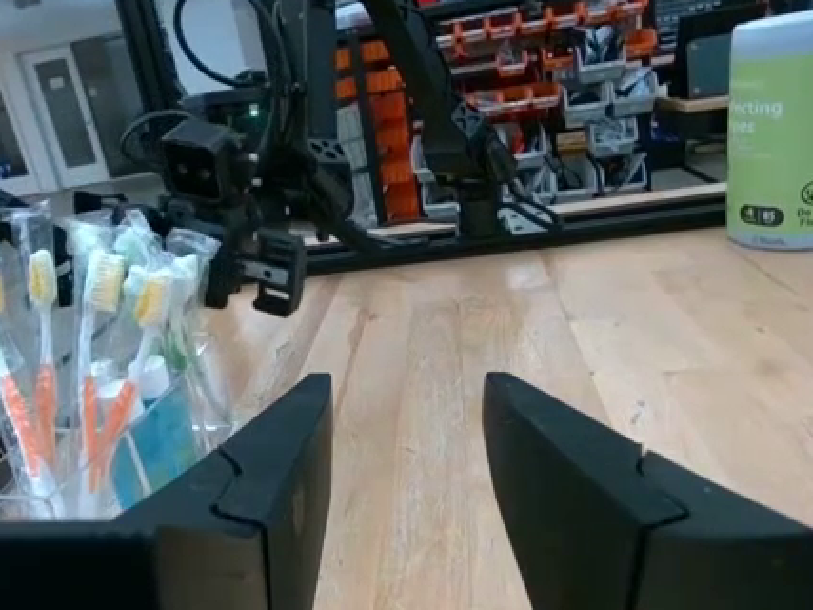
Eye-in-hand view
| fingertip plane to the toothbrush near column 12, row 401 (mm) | 185 |
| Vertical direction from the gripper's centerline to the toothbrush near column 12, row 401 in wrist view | down |
